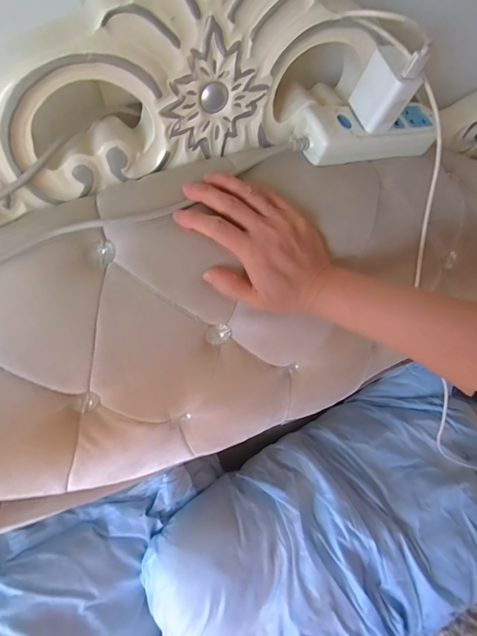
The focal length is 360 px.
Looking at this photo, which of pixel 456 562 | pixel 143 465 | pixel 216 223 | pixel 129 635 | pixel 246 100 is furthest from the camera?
pixel 456 562

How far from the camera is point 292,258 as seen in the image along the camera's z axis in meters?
0.33

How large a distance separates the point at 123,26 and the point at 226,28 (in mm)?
82

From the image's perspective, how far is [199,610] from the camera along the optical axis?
0.49m

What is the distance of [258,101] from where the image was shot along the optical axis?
1.148 ft

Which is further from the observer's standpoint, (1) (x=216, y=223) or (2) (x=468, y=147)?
(2) (x=468, y=147)

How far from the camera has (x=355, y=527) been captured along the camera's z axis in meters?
0.56

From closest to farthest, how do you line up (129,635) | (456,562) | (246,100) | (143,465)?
1. (246,100)
2. (143,465)
3. (129,635)
4. (456,562)

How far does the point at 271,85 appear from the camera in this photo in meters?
0.34

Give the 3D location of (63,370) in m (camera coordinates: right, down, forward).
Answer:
(-0.152, 0.046, 0.313)

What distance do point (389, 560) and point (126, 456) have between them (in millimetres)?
446

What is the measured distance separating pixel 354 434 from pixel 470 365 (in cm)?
44.4

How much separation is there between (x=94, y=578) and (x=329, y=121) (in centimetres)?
63.6

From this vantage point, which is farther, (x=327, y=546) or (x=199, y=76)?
(x=327, y=546)

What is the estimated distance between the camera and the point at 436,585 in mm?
575

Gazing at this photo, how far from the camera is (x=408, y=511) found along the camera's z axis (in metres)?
0.60

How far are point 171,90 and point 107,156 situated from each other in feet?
0.27

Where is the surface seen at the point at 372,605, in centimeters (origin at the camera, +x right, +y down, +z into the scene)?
(19.8, 42.7, 53.5)

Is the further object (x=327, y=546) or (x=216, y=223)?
(x=327, y=546)

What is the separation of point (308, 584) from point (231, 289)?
1.537 ft

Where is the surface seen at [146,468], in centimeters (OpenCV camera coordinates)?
(-11.3, 18.4, 44.1)

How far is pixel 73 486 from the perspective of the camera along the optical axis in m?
0.40

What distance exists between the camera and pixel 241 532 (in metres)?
0.54
